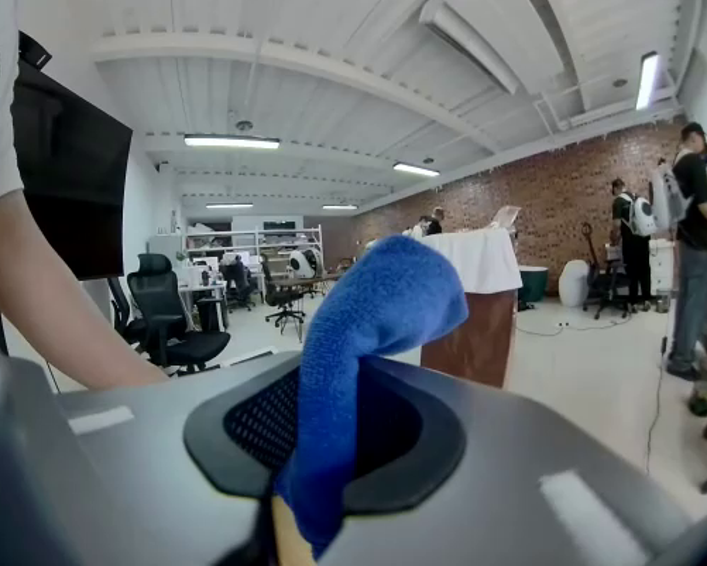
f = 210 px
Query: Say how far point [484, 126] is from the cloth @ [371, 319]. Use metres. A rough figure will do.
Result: 3.9 meters
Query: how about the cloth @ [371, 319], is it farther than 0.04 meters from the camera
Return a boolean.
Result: True
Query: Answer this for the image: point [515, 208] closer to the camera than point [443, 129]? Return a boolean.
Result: True
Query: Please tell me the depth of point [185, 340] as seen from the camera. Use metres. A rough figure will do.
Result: 1.3 meters
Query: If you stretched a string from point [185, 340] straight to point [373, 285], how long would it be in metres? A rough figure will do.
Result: 1.8 meters
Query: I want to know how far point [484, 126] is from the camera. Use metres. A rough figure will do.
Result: 2.5 meters
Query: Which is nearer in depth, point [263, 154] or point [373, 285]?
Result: Point [373, 285]
